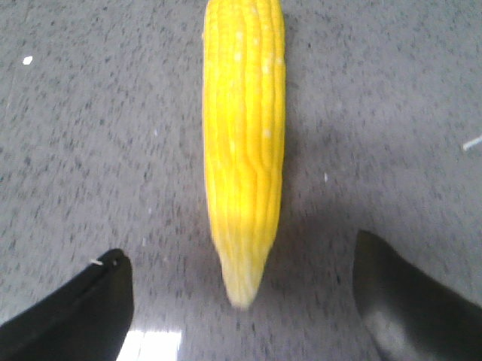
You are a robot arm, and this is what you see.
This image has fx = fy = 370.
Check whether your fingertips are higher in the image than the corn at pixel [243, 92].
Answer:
no
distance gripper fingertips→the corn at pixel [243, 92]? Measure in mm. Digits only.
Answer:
115
